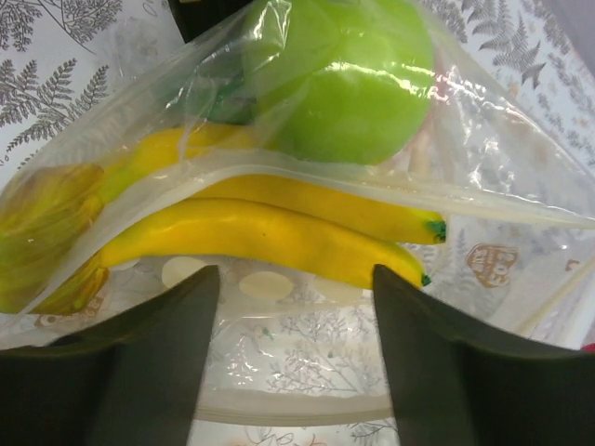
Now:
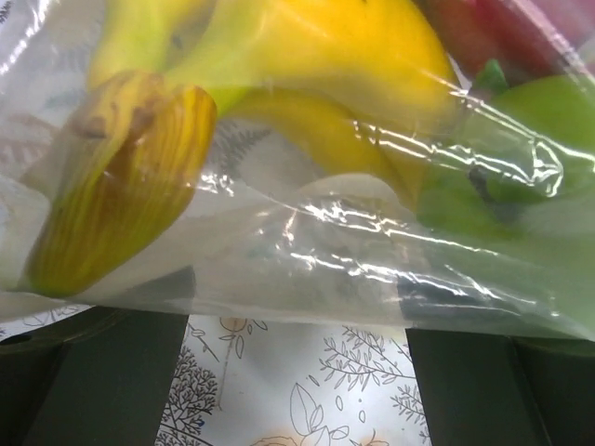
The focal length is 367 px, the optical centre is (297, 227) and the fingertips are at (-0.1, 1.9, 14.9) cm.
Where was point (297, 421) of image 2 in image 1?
[251, 432]
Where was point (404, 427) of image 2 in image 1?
[339, 431]
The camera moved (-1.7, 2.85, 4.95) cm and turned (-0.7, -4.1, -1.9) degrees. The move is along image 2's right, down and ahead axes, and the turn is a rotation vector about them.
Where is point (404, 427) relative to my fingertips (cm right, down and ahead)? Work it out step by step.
In image 1: (339, 431)
Lens distortion: small
With the camera's turn undone = (339, 431) rotated by (0.7, 4.1, 1.9) degrees = (359, 429)
Shift in x = 359 − 404 = -45 px
Pixels from centre = 359 − 297 = 62 px
Depth = (focal length × move right − pixels from centre × move ahead) ÷ shift = (367 × (-1.7) − 62 × 4.95) ÷ (-45) = (-623.9 − 306.9) ÷ (-45) = -930.8 ÷ (-45) = 20.7 cm
Right of the camera ≈ 6.1 cm
Down from the camera ≈ 11.5 cm
From the fingertips = (right, down, depth) − fingertips = (6.1, 11.5, 20.7) − (-0.1, 1.9, 14.9) = (6.2, 9.6, 5.8) cm
Between the fingers? no
